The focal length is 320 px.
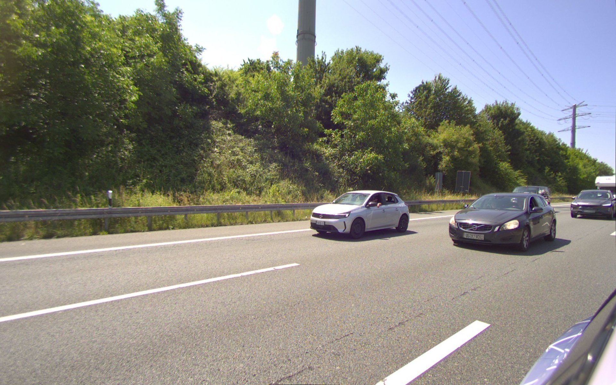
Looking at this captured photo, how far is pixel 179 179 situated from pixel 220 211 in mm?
3791

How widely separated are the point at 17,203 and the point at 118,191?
3.25m

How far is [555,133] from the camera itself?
262ft

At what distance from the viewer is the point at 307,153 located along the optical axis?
26.0 meters

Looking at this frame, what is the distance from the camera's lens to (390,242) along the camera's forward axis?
8.97 meters

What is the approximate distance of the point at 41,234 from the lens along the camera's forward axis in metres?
9.35

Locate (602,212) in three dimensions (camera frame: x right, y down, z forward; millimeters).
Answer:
(16664, 1278, 17777)

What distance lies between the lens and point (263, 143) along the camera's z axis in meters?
22.7

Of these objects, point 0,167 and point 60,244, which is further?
point 0,167

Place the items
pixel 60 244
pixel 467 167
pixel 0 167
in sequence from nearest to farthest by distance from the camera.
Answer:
1. pixel 60 244
2. pixel 0 167
3. pixel 467 167

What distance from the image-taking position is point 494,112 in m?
61.8

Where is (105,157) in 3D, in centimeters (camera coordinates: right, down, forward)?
(-949, -144, 1519)

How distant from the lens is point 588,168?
262 feet

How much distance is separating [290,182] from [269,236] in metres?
9.76

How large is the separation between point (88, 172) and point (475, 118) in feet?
145

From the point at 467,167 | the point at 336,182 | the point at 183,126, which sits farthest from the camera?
the point at 467,167

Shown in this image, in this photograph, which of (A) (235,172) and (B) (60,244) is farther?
(A) (235,172)

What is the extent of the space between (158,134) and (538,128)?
85985mm

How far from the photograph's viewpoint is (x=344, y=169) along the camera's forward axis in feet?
80.5

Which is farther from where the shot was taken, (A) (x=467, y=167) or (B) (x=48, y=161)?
(A) (x=467, y=167)

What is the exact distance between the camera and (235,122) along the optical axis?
77.1 ft

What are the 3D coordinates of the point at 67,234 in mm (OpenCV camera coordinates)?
(-7121, 1332, 9582)

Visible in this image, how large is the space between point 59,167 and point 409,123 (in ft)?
105
